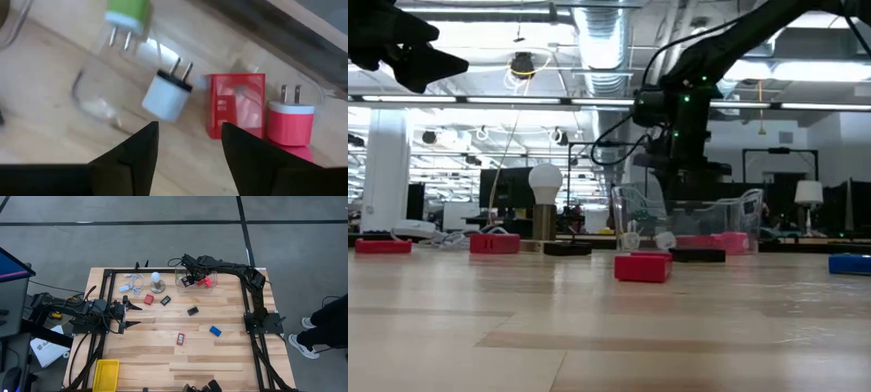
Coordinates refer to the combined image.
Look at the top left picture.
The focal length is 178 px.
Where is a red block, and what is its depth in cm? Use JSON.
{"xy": [236, 106], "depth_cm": 14.4}
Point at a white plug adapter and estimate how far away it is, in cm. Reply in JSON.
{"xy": [169, 95], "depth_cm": 13.7}
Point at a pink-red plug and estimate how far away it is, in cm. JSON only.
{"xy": [296, 117], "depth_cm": 14.1}
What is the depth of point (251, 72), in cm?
16.9
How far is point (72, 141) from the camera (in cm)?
17.7
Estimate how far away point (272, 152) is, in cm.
6.8
